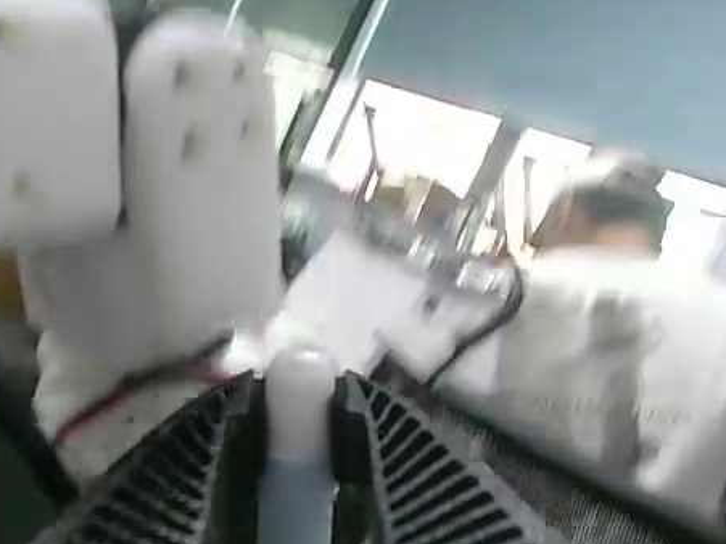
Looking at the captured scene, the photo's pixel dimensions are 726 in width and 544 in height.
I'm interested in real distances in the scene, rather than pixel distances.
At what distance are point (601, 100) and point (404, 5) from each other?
3.586 ft

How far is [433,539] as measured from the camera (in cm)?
9.0

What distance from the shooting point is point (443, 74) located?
317.5cm

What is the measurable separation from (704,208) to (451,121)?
3.555ft

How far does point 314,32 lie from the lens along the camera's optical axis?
3525mm

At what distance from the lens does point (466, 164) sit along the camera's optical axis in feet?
9.926

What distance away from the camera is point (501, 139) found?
2.946 meters

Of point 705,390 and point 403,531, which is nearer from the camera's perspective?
point 403,531

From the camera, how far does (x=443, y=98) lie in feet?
10.303

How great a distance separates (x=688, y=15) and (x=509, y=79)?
0.676 meters

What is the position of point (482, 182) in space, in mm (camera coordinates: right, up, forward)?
(480, 360, 2956)

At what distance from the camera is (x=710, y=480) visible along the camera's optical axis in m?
0.741

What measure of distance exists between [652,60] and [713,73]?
221 mm

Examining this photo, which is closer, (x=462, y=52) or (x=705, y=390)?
(x=705, y=390)

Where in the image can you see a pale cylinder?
(293, 506)

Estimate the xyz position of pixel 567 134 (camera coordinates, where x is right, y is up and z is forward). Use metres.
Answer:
(0.775, 0.522, 2.793)

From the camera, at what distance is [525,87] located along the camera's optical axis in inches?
115.58

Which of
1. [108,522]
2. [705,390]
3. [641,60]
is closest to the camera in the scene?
[108,522]
